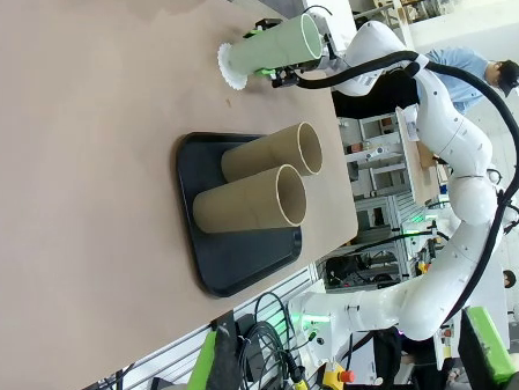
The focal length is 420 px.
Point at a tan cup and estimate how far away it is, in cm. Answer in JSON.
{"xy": [266, 199], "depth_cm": 54.9}
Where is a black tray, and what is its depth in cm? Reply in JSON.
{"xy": [232, 259], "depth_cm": 68.0}
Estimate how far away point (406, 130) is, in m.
2.465
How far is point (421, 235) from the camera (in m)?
2.595
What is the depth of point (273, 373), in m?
0.968
